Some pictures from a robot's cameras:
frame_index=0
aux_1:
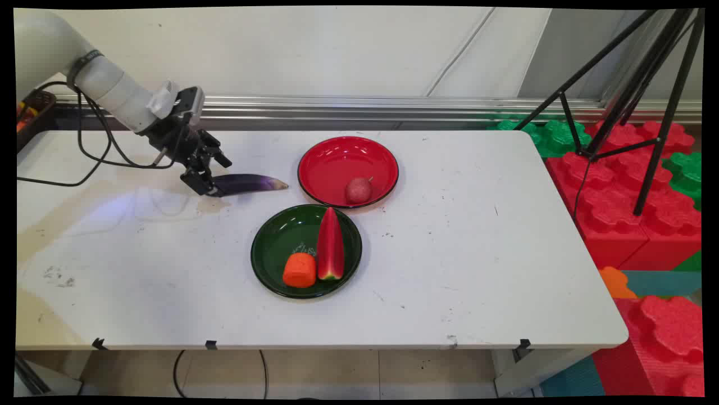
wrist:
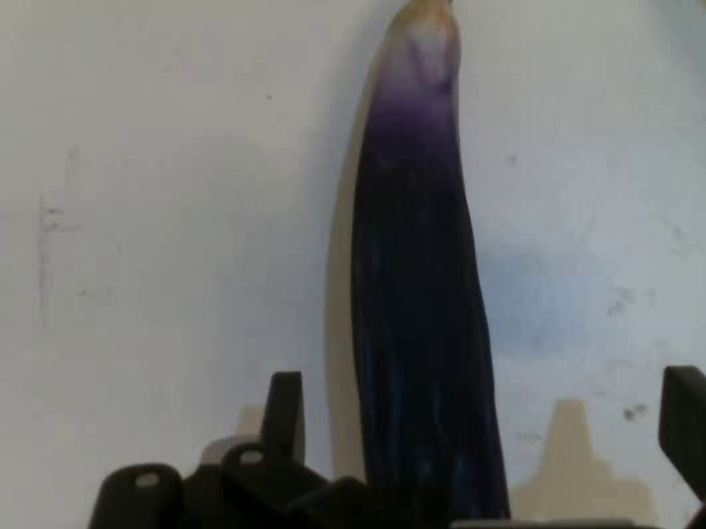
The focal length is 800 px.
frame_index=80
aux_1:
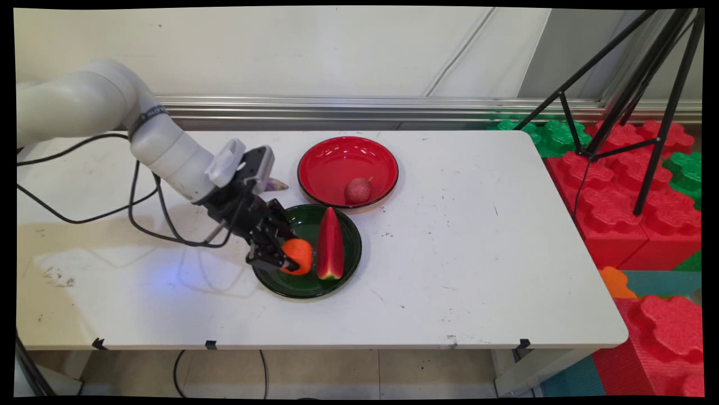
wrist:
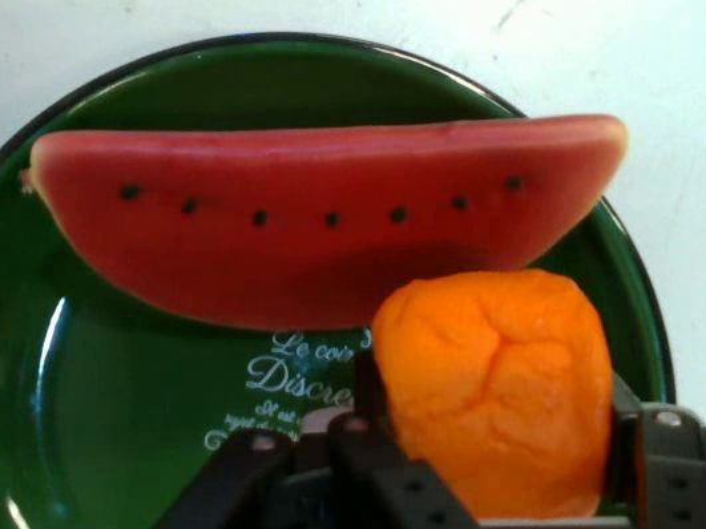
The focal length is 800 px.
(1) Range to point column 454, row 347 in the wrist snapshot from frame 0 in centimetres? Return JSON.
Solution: {"value_cm": 22.1}
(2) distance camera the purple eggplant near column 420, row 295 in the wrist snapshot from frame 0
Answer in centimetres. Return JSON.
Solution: {"value_cm": 22.5}
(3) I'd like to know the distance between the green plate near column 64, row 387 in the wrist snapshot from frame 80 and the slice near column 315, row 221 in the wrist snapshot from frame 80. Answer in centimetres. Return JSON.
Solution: {"value_cm": 10.4}
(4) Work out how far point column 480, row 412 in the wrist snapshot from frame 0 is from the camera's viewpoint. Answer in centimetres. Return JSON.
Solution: {"value_cm": 21.9}
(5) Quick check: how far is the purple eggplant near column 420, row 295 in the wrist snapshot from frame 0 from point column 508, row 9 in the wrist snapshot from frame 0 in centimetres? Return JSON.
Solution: {"value_cm": 10.7}
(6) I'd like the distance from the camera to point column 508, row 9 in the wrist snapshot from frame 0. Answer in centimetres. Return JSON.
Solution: {"value_cm": 26.7}
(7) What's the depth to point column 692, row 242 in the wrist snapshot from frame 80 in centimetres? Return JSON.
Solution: {"value_cm": 28.8}
